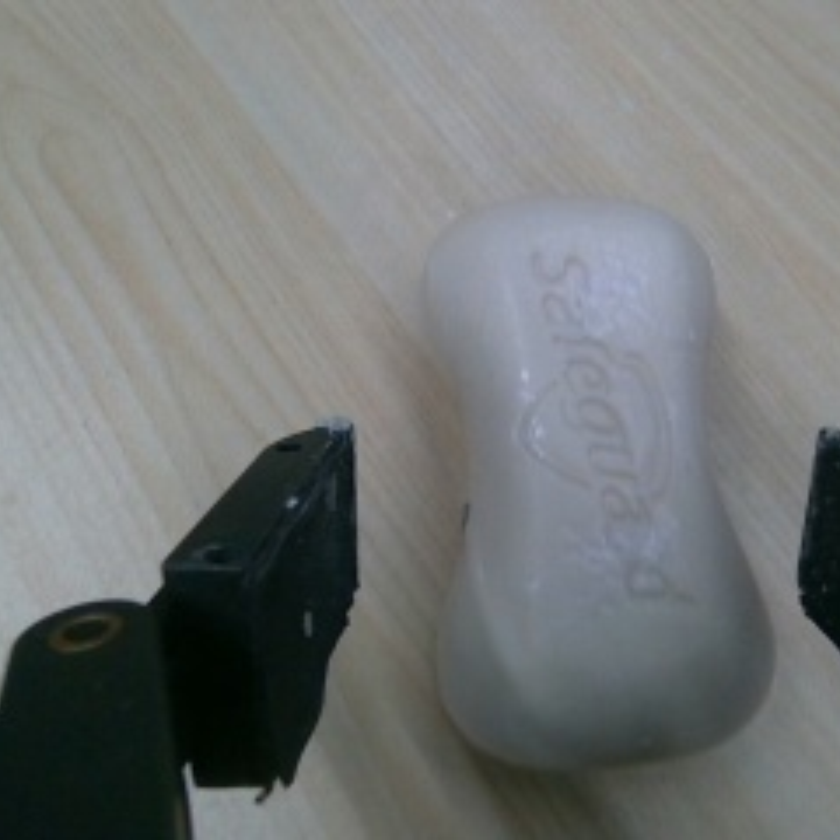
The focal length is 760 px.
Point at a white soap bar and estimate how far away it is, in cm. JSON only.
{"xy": [607, 656], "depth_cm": 10.5}
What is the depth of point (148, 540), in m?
0.13
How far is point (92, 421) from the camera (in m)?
0.14
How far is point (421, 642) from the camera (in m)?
0.13
